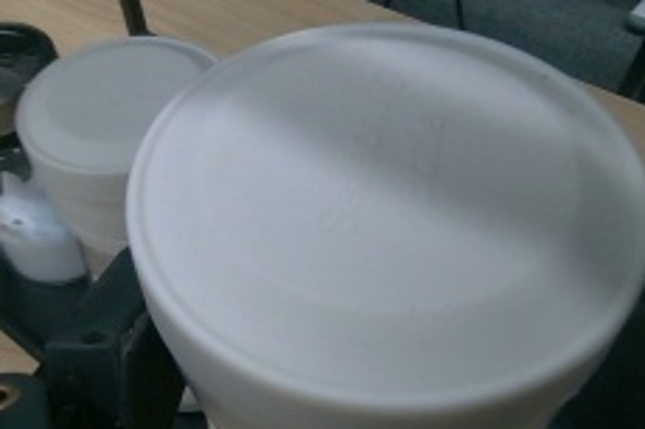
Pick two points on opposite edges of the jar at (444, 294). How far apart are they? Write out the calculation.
True size ≈ 4.7 cm
Edges: (144, 294), (640, 294)
Size in the image = 640 - 144 = 496 px
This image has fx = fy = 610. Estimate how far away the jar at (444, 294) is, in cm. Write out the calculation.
Distance = focal length * true size / size in the image = 610 * 4.7 / 496 = 5.8 cm
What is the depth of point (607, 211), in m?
0.062
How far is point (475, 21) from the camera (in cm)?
174.5
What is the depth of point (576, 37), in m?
1.688
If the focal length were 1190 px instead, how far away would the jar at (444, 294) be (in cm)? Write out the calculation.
Distance = focal length * true size / size in the image = 1190 * 4.7 / 496 = 11.3 cm
